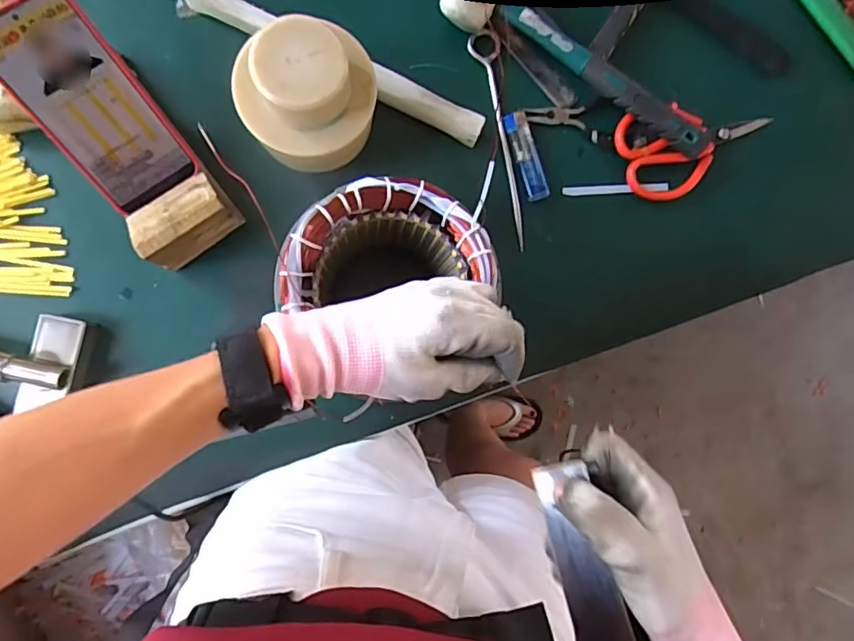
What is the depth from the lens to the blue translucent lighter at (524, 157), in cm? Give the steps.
Edges: (511, 112), (540, 200)
Actual size parallel to the image plane ≈ 9.0 cm
Size in pixels = sqrt((540 - 511)^2 + (200 - 112)^2) = 93 px
Focal length ≈ 540 px
Distance from the camera = focal length * actual size / size in pixels = 540 * 9.0 / 93 = 52.3 cm
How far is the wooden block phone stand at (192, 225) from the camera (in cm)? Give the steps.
Edges: (135, 253), (227, 196)
Actual size parallel to the image plane ≈ 9.4 cm
Size in pixels = sqrt((227 - 135)^2 + (253 - 196)^2) = 108 px
Distance from the camera = focal length * actual size / size in pixels = 540 * 9.4 / 108 = 47.0 cm
